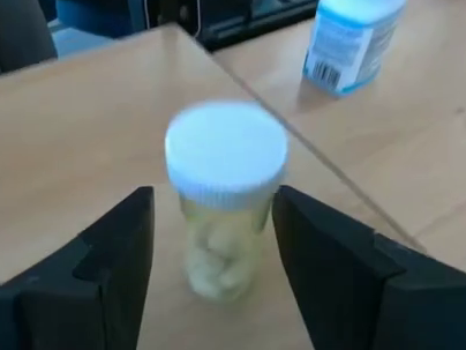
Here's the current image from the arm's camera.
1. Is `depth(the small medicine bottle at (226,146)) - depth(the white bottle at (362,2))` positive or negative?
negative
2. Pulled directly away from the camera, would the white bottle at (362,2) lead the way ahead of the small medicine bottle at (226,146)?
yes
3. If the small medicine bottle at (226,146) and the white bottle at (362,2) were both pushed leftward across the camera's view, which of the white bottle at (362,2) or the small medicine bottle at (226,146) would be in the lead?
the small medicine bottle
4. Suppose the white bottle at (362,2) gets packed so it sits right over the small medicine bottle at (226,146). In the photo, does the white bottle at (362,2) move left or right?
left
